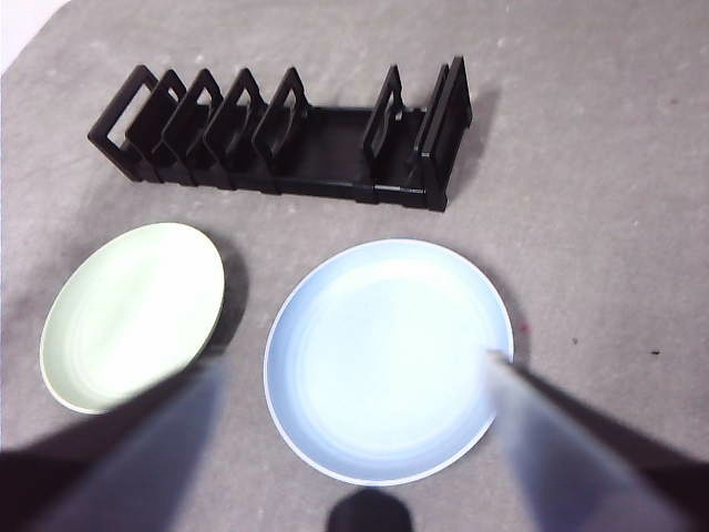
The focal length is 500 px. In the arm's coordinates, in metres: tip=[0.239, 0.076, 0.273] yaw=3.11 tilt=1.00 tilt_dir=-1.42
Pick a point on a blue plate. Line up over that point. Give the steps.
Blue plate: at (389, 357)
Where the gripper would land: (459, 514)
Error right in the image ~ -0.044 m
Error up in the image ~ 0.116 m
Image right, in the arm's axes = (cos(yaw), sin(yaw)) = (cos(3.11), sin(3.11)) = (-1.000, 0.032)
Image up, in the arm's axes = (-sin(yaw), cos(yaw)) = (-0.032, -1.000)
Move = error right * image right + error up * image up = -0.044 * (-1.000, 0.032) + 0.116 * (-0.032, -1.000) = (0.040, -0.117) m
Goal = tip + move = (0.239, 0.076) + (0.040, -0.117) = (0.279, -0.041) m
Length of the move = sqrt(0.040**2 + (-0.117)**2) = 0.124 m
Lined up before moving (within 0.02 m)? 0.124 >= 0.02, so no
